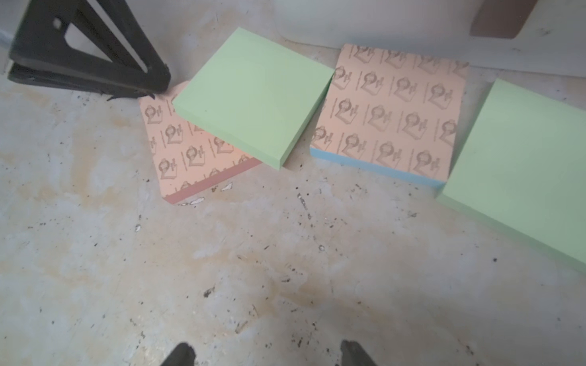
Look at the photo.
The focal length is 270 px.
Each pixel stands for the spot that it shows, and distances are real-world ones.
Pixel [215, 300] and pixel [349, 160] sit about 10.8 cm from each other.
The straight-line distance between pixel [163, 125] and pixel [231, 6] is 11.2 cm.
Relative to the camera, pixel [46, 102] sits at a depth of 20.8 cm.
Relative to the camera, pixel [349, 160] sits at a depth of 16.2 cm.
The distance from the camera to pixel [163, 125] is 18.1 cm.
Of pixel [243, 188] and pixel [231, 6], the more distant from the viewpoint is pixel [231, 6].
Pixel [377, 142] lies at roughly 16.1 cm from the camera.
